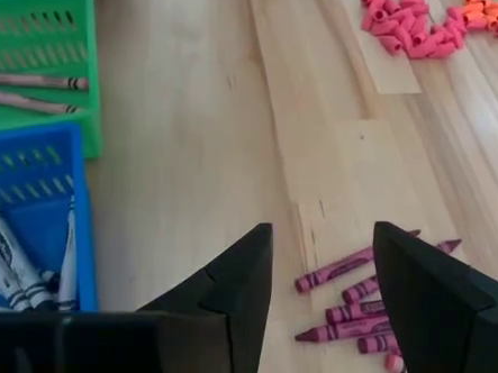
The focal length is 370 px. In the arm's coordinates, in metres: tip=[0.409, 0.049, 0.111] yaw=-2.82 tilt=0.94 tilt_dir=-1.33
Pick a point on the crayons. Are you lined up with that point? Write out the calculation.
Crayons: pixel (24, 80)
Spot straight below the gripper: (288, 316)
Error right in the picture: about -0.196 m
Error up in the picture: about 0.154 m
Picture right, in the arm's axes = (cos(yaw), sin(yaw)) = (cos(-2.82), sin(-2.82)) = (-0.949, -0.316)
Picture up, in the arm's axes = (-sin(yaw), cos(yaw)) = (0.316, -0.949)
Move = error right * picture right + error up * picture up = -0.196 * (-0.949, -0.316) + 0.154 * (0.316, -0.949) = (0.235, -0.084) m
Goal = tip + move = (0.409, 0.049) + (0.235, -0.084) = (0.644, -0.035) m
Length of the move = sqrt(0.235^2 + (-0.084)^2) = 0.250 m
Lined up (within 0.02 m)? 0.250 >= 0.02, so no
